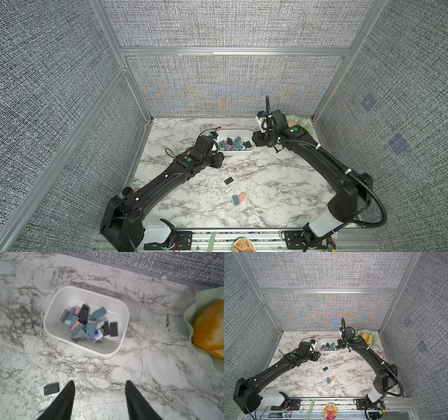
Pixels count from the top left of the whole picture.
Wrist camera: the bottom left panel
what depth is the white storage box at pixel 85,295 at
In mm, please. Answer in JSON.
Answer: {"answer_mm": 311}
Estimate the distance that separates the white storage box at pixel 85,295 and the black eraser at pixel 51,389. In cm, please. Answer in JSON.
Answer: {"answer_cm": 30.7}
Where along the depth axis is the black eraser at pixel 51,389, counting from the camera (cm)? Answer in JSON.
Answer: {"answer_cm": 28.4}
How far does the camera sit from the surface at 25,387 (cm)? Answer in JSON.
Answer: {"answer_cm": 28.5}
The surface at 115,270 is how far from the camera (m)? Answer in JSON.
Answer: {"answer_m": 0.393}
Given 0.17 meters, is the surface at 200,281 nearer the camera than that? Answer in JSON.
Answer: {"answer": false}
